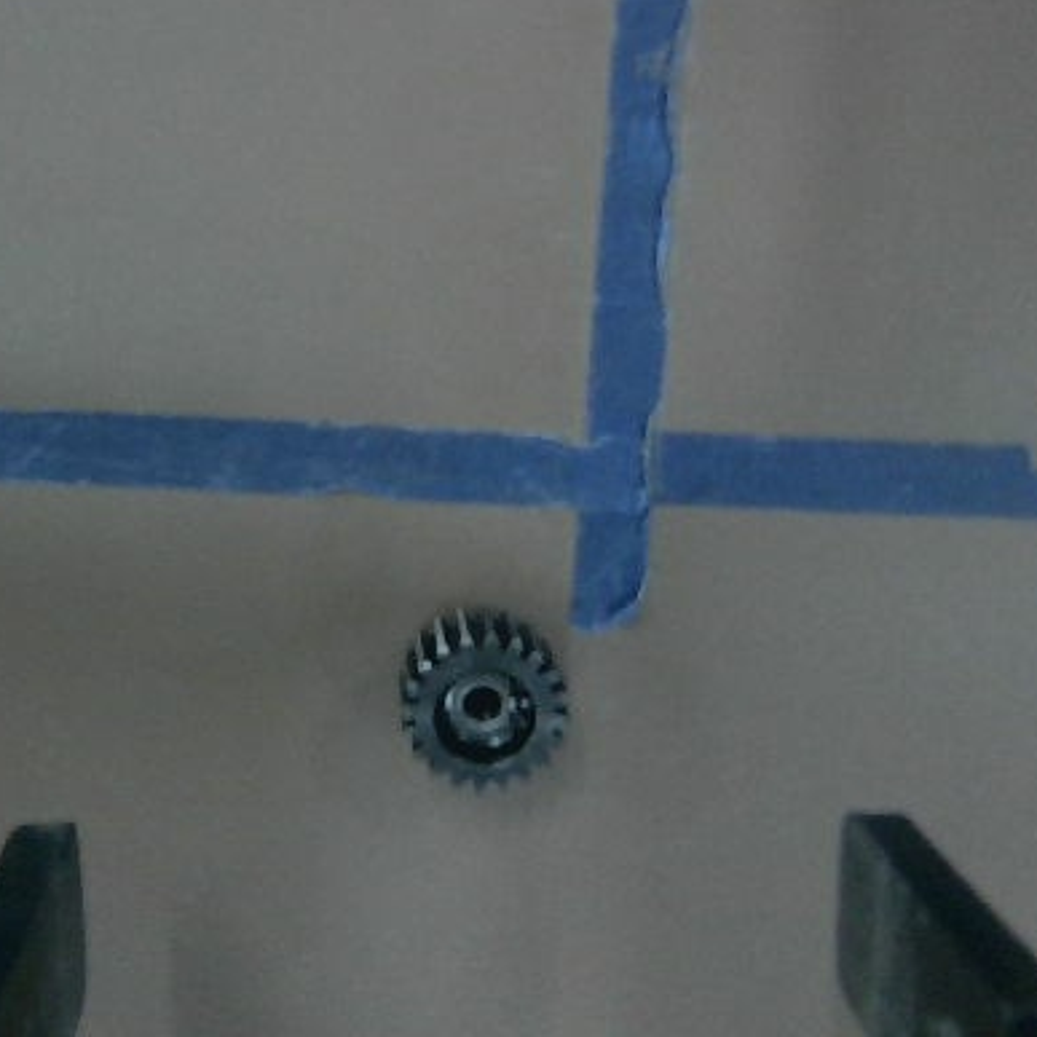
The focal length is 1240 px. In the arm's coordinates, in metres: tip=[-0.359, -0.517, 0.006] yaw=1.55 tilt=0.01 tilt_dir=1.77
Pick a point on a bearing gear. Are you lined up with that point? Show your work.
Bearing gear: pixel (483, 700)
Spot straight below the gripper: (444, 800)
Error right in the picture ≈ 0.005 m
Error up in the picture ≈ 0.016 m
Picture right, in the arm's axes = (cos(yaw), sin(yaw)) = (cos(1.55), sin(1.55)) = (0.021, 1.000)
Picture up, in the arm's axes = (-sin(yaw), cos(yaw)) = (-1.000, 0.021)
Move = error right × picture right + error up × picture up = 0.005 × (0.021, 1.000) + 0.016 × (-1.000, 0.021) = (-0.016, 0.005) m
Goal = tip + move = (-0.359, -0.517) + (-0.016, 0.005) = (-0.375, -0.512) m
Length of the move = √((-0.016)² + 0.005²) = 0.017 m
Lined up (within 0.02 m)? 0.017 < 0.02, so yes
